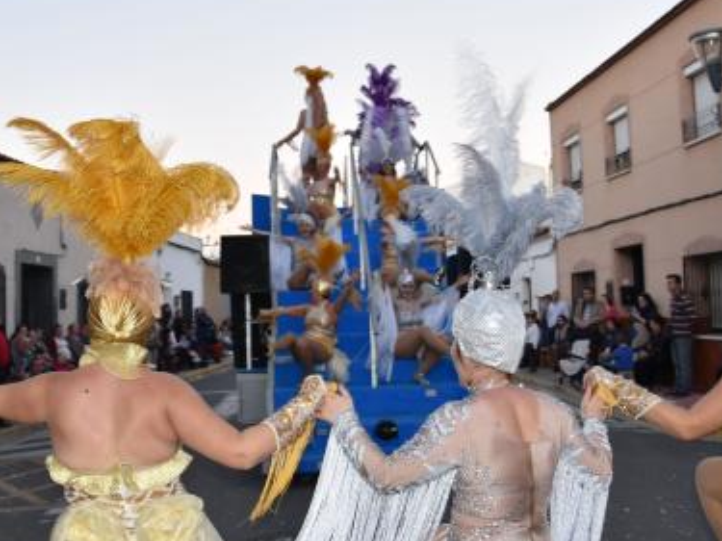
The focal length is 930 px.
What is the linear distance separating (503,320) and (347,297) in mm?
5046

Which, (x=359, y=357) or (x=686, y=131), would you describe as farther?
(x=686, y=131)

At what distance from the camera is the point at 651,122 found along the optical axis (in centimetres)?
1748

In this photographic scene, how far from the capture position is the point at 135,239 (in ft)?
9.96

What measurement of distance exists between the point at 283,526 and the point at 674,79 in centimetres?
1268

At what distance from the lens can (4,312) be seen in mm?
18127

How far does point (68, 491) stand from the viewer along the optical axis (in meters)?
2.95

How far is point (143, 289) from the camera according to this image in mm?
3069

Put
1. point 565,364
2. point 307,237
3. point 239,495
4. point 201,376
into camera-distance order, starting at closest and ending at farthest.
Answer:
point 239,495
point 307,237
point 565,364
point 201,376

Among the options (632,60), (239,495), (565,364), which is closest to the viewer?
(239,495)

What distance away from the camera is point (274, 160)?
9355mm

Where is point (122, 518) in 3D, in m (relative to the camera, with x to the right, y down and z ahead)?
(-0.74, 0.76, 2.88)

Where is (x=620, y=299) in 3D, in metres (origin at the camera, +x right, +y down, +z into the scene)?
(5.10, 0.56, 18.55)

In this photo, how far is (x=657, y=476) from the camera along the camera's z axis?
8.34 metres

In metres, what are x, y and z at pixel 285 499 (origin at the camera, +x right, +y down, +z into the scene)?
(-0.59, 1.80, 7.38)

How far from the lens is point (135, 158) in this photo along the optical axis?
9.92 feet

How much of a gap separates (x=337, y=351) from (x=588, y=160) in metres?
14.3

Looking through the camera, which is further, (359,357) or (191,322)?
(191,322)

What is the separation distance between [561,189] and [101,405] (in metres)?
3.08

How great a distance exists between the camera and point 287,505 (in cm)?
718

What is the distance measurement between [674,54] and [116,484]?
15.5 m

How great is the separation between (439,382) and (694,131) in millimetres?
10223

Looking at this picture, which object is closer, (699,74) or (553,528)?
(553,528)
